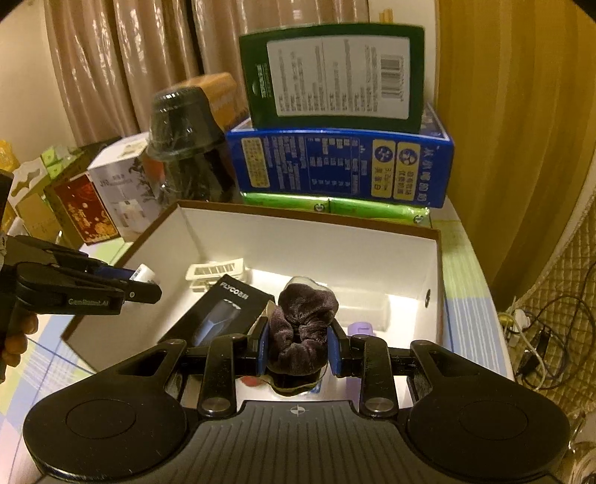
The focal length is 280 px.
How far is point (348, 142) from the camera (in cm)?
29.0
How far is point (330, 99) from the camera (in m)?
0.266
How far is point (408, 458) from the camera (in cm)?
4.0
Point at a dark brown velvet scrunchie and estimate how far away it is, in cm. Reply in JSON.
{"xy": [298, 323], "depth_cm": 13.0}
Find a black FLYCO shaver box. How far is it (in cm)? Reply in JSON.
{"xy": [232, 305], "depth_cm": 30.8}
